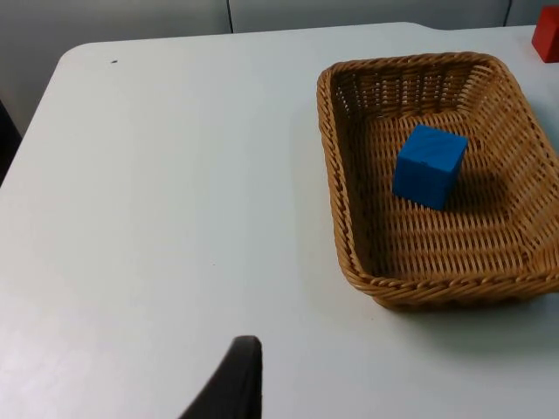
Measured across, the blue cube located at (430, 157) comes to 0.054 m.
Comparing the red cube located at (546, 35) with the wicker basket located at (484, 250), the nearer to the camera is the wicker basket.
